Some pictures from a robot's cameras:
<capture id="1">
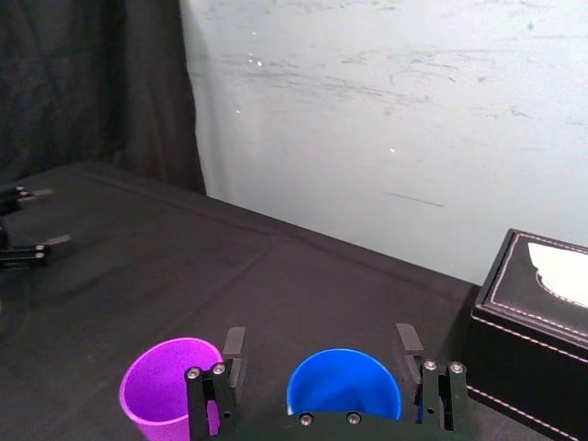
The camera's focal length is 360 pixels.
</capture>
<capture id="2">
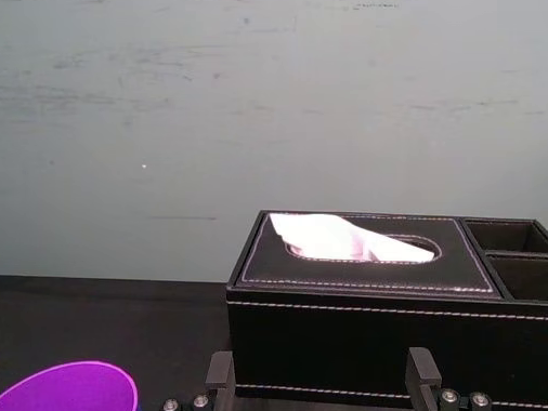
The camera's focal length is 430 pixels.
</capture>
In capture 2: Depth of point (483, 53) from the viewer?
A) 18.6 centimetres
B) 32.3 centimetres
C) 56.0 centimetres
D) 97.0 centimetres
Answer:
C
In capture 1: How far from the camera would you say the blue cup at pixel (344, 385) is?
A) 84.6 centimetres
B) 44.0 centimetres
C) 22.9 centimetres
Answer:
C
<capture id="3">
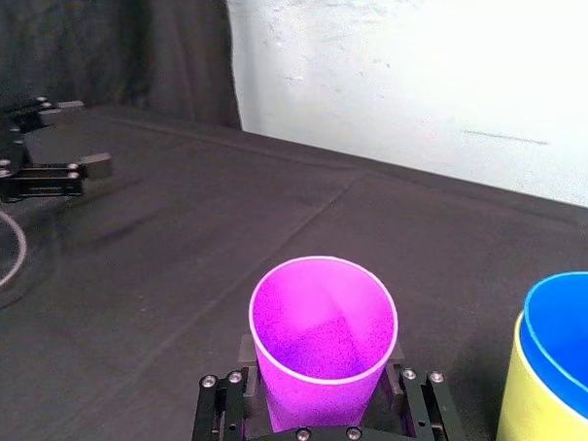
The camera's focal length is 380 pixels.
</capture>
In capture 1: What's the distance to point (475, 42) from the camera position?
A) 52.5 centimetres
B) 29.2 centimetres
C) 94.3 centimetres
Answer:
A
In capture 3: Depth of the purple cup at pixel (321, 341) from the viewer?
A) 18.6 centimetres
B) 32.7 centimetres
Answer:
A
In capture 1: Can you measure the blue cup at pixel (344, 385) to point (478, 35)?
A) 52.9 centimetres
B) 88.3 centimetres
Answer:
A
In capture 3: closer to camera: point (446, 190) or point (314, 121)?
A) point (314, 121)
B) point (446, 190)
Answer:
B
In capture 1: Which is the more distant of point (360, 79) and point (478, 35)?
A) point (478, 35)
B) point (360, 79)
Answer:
B
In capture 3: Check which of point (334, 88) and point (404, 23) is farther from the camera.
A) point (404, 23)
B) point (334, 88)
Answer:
B
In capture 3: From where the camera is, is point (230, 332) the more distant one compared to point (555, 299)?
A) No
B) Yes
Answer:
B
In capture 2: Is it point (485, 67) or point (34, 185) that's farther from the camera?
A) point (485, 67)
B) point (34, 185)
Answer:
B
